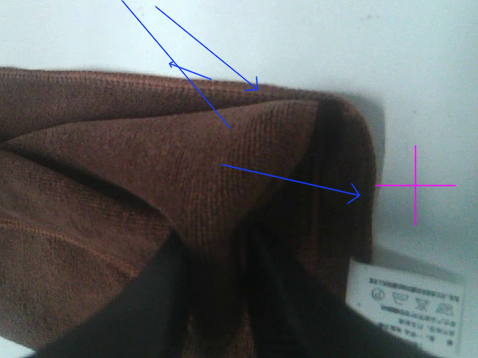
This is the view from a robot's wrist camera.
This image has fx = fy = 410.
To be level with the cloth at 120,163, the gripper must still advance 0.8 in.
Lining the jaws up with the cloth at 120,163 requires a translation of 1.2 in to the left and 0.8 in up.
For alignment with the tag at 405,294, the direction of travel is right.
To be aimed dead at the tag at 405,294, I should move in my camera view down.
